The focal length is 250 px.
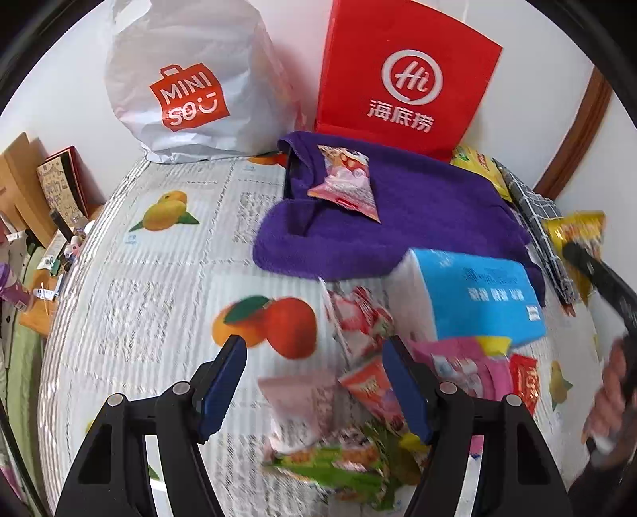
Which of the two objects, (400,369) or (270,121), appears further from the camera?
(270,121)

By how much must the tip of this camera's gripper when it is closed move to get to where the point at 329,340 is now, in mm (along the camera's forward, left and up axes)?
(58, -12, -16)

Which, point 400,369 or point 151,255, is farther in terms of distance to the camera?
point 151,255

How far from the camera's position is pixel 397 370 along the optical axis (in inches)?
3.61

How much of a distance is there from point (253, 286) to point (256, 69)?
0.241 metres

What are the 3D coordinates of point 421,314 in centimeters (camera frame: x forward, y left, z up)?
(15.9, -7.5, -2.7)

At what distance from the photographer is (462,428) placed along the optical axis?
0.173ft

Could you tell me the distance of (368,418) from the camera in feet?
0.514

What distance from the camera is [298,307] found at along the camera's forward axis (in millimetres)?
200

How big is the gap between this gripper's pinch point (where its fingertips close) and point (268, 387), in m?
0.046

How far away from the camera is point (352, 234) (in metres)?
0.246

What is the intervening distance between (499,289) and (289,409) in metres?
0.186

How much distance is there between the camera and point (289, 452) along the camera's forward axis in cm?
12.1

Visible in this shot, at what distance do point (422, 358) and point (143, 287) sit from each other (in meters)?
0.229

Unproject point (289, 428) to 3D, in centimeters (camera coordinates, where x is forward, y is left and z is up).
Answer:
(13.0, 1.5, -9.4)

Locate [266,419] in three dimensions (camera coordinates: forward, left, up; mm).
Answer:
(149, 33, -100)

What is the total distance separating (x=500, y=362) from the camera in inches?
4.44

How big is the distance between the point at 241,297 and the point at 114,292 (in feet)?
0.438

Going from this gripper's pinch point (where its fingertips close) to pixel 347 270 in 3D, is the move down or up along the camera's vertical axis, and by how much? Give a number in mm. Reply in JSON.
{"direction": "up", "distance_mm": 40}

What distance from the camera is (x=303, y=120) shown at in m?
0.338

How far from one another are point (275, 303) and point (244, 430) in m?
0.104

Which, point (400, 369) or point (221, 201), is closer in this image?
point (400, 369)

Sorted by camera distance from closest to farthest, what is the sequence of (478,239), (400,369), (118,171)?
(400,369), (478,239), (118,171)

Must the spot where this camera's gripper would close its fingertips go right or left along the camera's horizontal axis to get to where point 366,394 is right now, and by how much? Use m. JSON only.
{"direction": "right", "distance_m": 0.036}

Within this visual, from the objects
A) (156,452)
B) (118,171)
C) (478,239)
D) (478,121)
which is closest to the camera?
(156,452)

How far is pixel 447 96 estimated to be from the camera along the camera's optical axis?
0.232m

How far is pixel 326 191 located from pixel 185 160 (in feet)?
0.725
